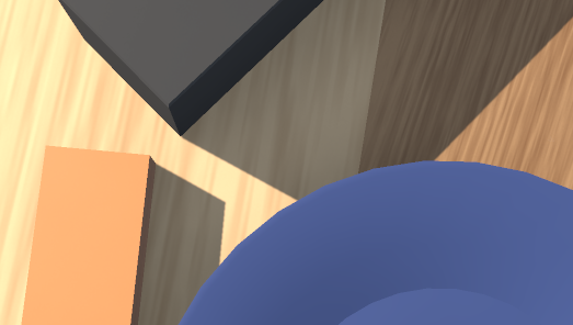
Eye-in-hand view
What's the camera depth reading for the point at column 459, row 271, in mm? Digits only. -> 284
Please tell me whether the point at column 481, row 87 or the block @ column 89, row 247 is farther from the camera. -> point at column 481, row 87
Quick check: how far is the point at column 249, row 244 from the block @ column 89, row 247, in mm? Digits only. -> 61
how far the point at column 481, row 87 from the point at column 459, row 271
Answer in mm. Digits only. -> 82
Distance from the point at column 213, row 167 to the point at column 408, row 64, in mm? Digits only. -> 97
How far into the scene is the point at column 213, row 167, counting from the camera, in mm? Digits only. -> 288
